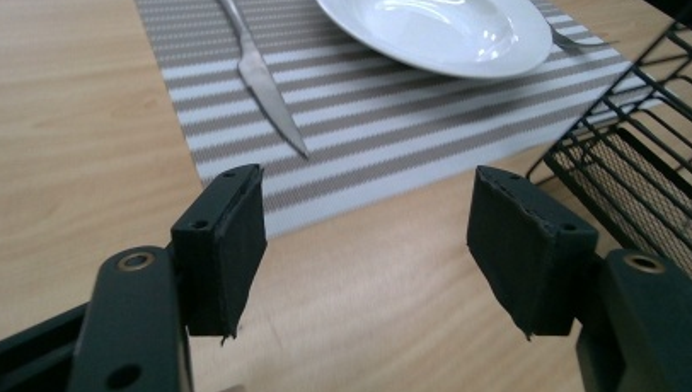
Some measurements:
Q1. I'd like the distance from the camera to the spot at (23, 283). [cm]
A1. 16.1

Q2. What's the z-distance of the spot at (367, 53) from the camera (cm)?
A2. 31.1

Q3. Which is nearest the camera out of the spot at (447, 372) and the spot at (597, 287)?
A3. spot at (597, 287)

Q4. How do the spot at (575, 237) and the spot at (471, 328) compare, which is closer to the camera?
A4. spot at (575, 237)

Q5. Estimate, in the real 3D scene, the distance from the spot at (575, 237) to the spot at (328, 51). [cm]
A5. 26.9

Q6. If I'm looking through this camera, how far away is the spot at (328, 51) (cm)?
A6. 30.2

